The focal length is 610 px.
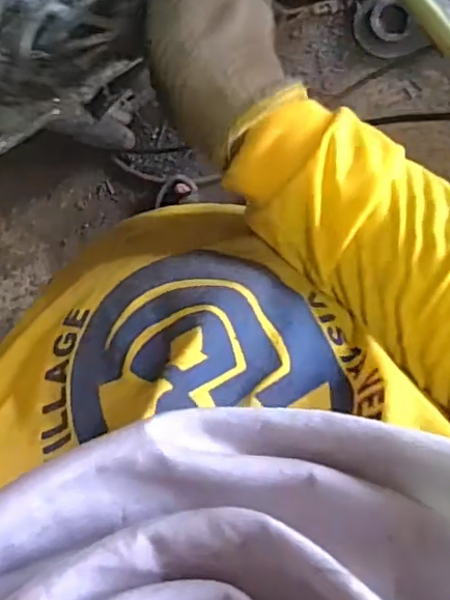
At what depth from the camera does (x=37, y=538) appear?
6.97 inches

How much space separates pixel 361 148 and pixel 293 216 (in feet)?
0.153

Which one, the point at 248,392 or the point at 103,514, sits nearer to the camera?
the point at 103,514

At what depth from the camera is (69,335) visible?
0.302 meters

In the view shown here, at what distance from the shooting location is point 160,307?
0.297 m

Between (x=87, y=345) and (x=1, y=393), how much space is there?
0.050 m

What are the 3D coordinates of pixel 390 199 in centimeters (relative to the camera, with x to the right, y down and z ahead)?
(8.0, -5.0, 29.9)

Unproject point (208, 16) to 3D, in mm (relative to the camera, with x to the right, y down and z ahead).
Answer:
(-7, -136, 277)

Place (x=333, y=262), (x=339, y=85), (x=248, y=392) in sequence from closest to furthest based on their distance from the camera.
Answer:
(x=248, y=392) → (x=333, y=262) → (x=339, y=85)

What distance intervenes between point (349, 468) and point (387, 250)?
0.141m

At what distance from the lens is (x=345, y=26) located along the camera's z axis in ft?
3.867

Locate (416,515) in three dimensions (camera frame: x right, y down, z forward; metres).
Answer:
(0.054, 0.061, 0.188)

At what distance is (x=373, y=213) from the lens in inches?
11.74

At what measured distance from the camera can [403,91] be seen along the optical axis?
1.240 metres

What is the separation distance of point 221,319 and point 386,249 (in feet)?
0.292

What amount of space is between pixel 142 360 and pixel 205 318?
3.4cm

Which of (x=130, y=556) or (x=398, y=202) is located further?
(x=398, y=202)

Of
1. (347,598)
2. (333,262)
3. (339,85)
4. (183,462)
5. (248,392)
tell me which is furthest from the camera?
(339,85)

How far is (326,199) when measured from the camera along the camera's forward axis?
296mm

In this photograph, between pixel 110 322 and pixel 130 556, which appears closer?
pixel 130 556

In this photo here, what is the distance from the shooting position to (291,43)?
4.008 ft

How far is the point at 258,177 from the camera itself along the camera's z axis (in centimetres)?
30.4

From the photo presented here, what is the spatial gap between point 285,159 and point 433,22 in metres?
0.161
